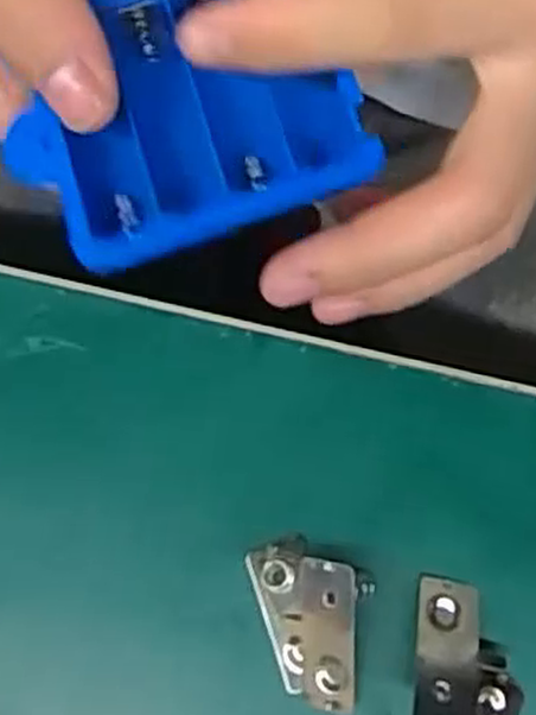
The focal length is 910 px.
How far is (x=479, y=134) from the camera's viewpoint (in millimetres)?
196

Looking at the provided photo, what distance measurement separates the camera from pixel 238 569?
19.9cm

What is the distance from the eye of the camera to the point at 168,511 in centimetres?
20.5

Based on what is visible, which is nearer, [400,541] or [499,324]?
[400,541]

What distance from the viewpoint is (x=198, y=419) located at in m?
0.208

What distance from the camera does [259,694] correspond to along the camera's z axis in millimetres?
194

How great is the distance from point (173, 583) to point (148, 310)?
0.198ft

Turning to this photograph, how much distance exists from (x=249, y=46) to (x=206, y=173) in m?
0.031

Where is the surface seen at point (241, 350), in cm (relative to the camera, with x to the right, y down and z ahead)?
(-0.6, -0.2, 20.9)

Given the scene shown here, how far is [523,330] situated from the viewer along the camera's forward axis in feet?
0.992

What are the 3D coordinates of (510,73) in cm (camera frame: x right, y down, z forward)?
(5.5, -6.4, 19.6)

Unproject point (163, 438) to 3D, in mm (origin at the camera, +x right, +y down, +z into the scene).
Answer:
(-23, 18, 208)

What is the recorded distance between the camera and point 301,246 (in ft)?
0.647

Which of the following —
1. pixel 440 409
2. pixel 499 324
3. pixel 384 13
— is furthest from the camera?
pixel 499 324

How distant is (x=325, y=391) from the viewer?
0.204m

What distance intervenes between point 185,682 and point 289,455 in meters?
0.050

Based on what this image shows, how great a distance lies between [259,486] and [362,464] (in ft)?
0.076

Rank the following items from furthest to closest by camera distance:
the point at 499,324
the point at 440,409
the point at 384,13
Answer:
the point at 499,324 → the point at 440,409 → the point at 384,13

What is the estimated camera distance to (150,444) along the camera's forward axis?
20.8cm

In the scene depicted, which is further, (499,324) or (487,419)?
(499,324)

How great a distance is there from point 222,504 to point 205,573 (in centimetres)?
1.4

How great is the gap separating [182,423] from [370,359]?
1.76 inches

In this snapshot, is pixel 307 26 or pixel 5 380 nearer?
pixel 307 26
